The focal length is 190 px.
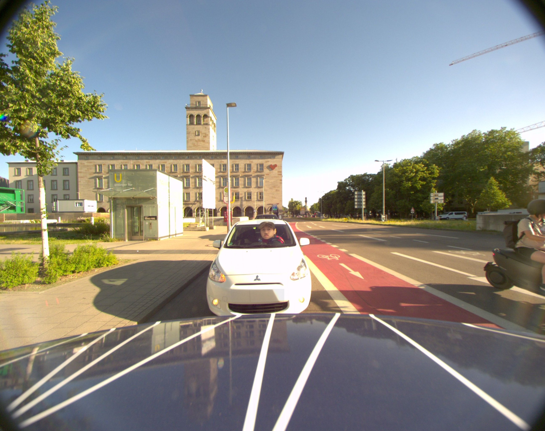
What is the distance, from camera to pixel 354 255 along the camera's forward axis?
765 cm

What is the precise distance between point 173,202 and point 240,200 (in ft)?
141

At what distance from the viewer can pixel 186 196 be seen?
183 ft

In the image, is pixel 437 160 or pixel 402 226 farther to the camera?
pixel 437 160

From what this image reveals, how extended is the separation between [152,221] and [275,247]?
9.91m

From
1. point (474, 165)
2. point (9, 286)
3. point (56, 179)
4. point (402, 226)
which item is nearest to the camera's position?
point (9, 286)

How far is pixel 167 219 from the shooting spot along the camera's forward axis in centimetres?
1247

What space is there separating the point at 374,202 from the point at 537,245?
2253 inches

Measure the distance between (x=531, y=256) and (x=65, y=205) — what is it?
218ft

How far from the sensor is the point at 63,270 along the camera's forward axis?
4769mm

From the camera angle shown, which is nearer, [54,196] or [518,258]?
[518,258]

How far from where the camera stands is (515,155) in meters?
50.9

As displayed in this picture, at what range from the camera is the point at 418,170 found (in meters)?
51.6

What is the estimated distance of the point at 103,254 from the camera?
6128 millimetres

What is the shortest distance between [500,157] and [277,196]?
2421 inches

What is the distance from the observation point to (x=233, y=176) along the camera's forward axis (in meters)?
55.8

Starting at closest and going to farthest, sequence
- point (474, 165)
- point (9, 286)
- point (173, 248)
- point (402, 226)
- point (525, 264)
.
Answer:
1. point (525, 264)
2. point (9, 286)
3. point (173, 248)
4. point (402, 226)
5. point (474, 165)

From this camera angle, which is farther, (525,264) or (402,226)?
(402,226)

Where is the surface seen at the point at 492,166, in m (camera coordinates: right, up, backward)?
(59.36, 13.81, -51.96)

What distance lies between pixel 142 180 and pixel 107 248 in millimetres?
4160

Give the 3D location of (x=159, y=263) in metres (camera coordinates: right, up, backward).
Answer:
(-3.86, -1.55, -6.45)

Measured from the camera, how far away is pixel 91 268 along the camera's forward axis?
5315 mm

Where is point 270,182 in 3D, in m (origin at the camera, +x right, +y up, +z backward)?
(-1.03, 10.25, -55.96)
